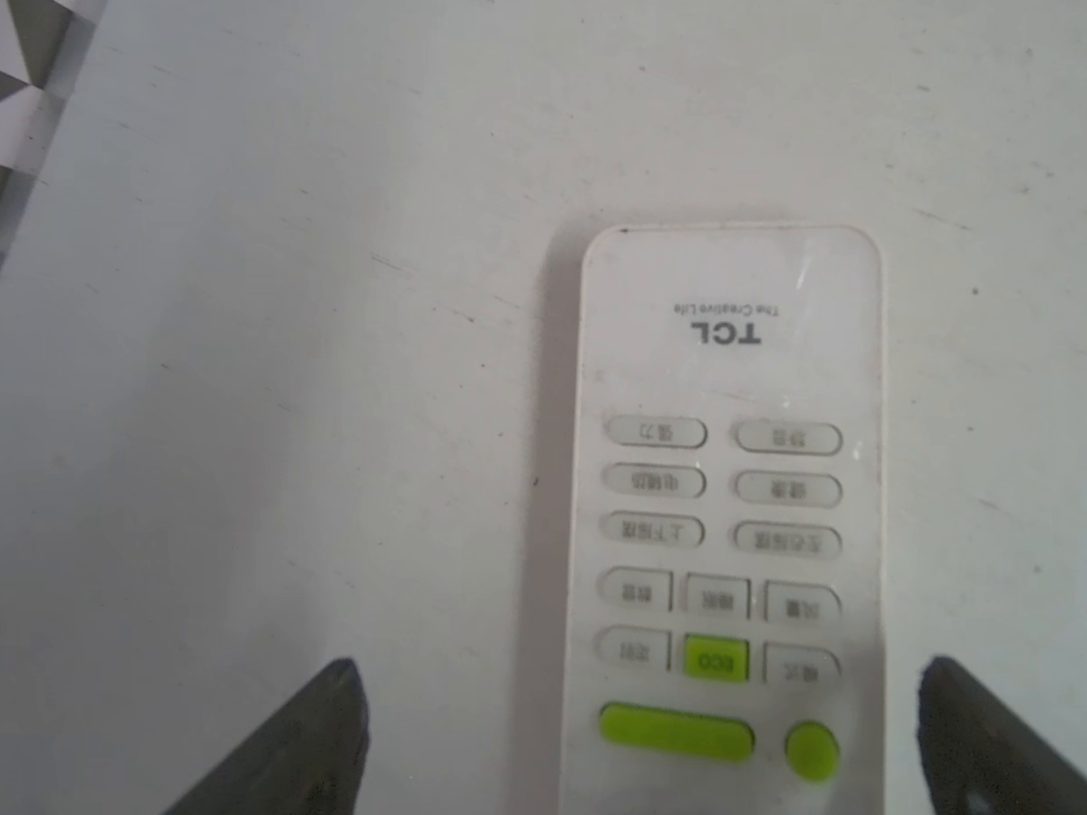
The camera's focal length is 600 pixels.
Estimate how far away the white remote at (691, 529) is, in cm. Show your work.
True size ≈ 5.3 cm
Edge pixels: (572, 528), (882, 531)
Size in pixels = √((882 - 572)² + (531 - 528)²) = 310 px
Distance from the camera = focal length · true size / size in pixels = 600 · 5.3 / 310 = 10.3 cm
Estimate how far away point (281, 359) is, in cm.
14.8
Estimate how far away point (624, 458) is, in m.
0.112
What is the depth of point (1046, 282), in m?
0.113
